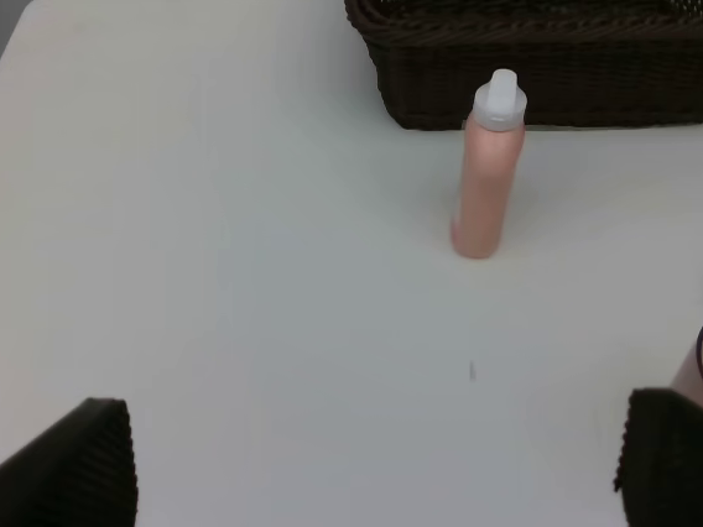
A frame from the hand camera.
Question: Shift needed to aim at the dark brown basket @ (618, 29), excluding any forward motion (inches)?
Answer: You'd go 6.1 in right and 0.4 in up.

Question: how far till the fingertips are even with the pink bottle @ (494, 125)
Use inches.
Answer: Still 11.1 in.

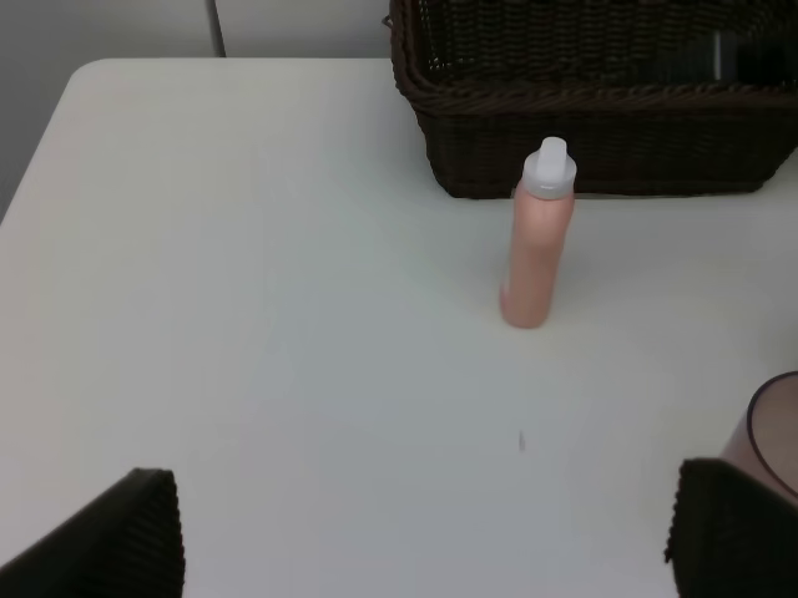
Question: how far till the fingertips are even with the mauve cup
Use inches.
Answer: Still 5.9 in.

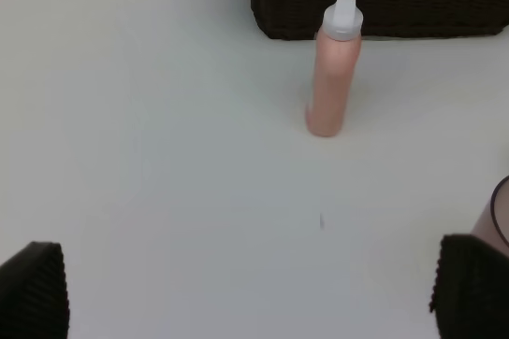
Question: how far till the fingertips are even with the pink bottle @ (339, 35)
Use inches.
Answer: Still 11.1 in.

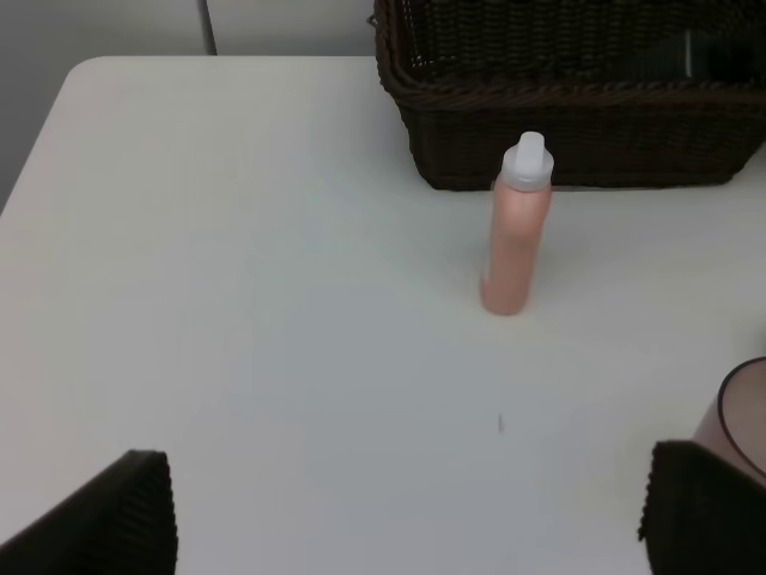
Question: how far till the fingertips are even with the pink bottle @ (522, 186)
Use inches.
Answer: Still 11.1 in.

